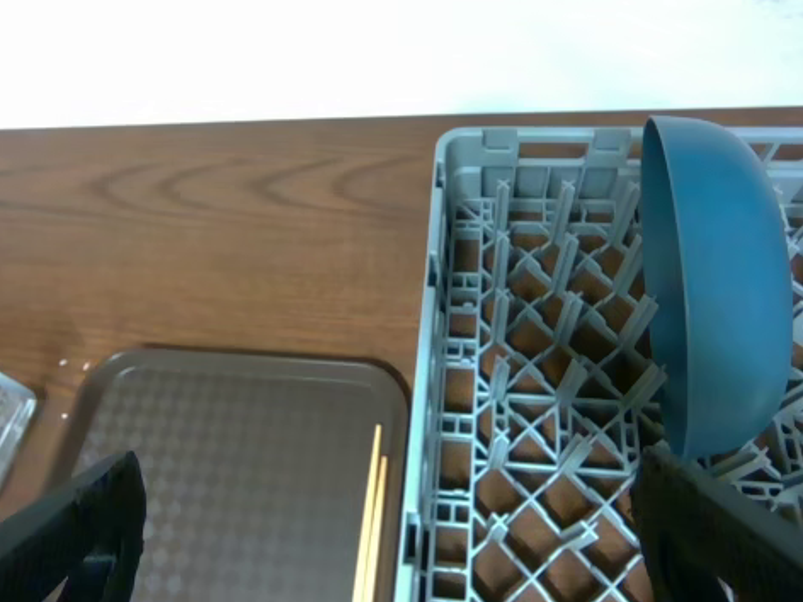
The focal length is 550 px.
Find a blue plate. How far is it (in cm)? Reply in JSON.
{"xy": [717, 269], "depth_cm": 23.7}
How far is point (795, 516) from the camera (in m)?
0.383
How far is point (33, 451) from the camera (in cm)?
48.6
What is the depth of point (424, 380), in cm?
37.5
